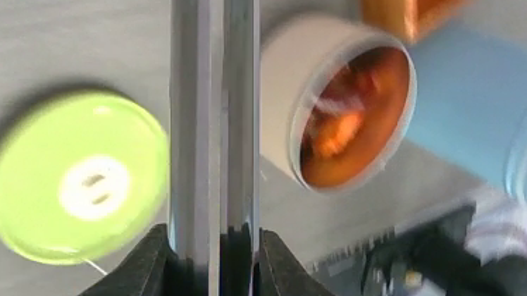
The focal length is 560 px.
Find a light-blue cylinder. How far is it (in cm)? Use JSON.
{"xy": [519, 114], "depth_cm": 37.4}
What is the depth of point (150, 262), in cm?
11.3
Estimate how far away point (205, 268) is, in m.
0.11
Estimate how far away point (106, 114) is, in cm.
32.0
